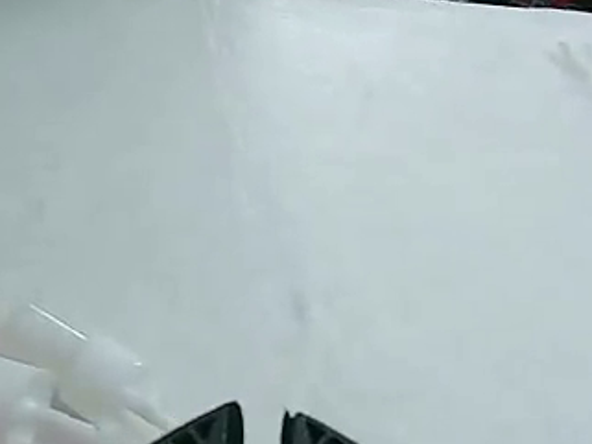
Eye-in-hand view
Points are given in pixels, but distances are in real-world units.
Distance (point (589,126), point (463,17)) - 0.105 meters.
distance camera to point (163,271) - 0.299 meters.
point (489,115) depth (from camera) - 0.420 meters.
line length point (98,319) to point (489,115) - 0.233 meters.
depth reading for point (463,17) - 0.491 meters.
